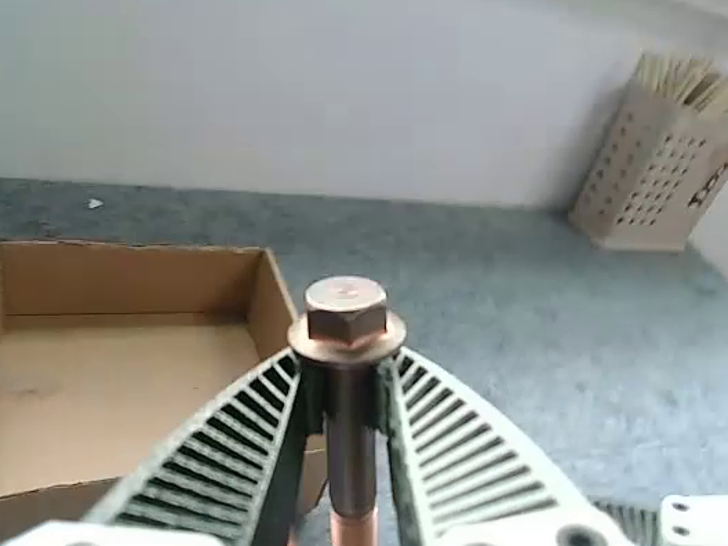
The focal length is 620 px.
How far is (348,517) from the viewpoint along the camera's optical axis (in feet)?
0.446

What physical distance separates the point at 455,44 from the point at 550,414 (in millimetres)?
311

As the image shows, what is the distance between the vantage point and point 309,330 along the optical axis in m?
0.120

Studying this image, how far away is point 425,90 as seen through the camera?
1.775ft

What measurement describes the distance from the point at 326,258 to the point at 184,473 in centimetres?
40.5

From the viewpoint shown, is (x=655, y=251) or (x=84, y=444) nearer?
(x=84, y=444)

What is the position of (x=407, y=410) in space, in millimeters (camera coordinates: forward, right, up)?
(105, 7, -23)

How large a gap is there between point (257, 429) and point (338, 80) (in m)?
0.441

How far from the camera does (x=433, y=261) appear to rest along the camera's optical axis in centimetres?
54.0

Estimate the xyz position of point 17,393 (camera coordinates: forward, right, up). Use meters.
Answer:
(0.314, -0.173, -0.060)

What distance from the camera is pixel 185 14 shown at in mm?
432

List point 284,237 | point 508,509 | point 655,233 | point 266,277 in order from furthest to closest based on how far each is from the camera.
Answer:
point 655,233, point 284,237, point 266,277, point 508,509

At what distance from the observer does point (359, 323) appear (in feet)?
0.382

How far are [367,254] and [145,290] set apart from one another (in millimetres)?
195

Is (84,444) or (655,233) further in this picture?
(655,233)

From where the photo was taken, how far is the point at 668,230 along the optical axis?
2.234ft

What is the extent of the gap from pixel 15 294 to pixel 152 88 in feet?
0.607

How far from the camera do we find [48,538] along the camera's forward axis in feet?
0.249

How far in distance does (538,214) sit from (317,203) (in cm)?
26.8

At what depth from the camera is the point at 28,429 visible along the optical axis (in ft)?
0.984

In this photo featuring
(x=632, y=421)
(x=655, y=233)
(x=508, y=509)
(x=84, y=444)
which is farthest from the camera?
(x=655, y=233)

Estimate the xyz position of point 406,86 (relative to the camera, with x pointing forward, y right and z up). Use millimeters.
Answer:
(532, 36, 161)

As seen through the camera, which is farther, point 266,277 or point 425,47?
point 425,47
